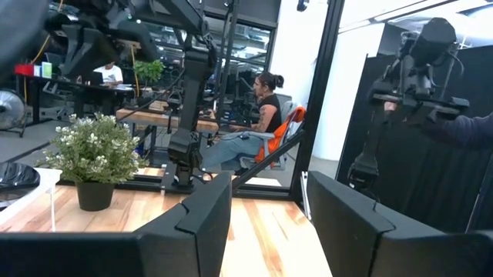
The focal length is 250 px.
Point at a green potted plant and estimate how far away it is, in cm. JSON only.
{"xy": [98, 161], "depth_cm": 50.7}
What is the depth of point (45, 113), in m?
3.539
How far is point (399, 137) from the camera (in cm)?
227.0
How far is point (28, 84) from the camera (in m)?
3.385
